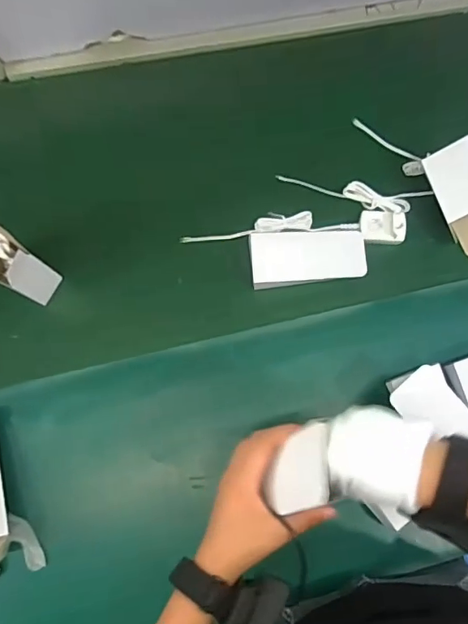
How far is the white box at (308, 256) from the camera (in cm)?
62.7
